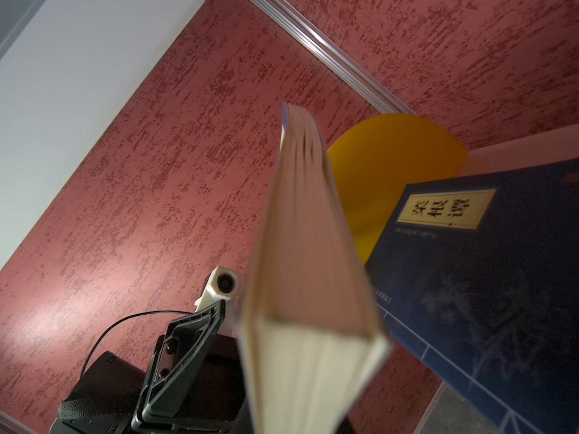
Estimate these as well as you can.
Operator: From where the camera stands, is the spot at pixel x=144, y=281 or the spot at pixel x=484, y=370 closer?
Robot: The spot at pixel x=484, y=370
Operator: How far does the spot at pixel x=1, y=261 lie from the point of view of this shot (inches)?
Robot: About 19.9 inches
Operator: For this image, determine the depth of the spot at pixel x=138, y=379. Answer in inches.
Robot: About 10.0 inches
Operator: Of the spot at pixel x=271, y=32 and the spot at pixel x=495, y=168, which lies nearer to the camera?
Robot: The spot at pixel x=495, y=168
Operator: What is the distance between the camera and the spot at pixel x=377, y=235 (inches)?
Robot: About 10.8 inches
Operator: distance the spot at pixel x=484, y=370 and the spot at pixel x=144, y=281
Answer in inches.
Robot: About 23.3 inches
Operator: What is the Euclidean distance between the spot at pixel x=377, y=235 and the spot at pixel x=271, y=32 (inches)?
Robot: About 21.4 inches
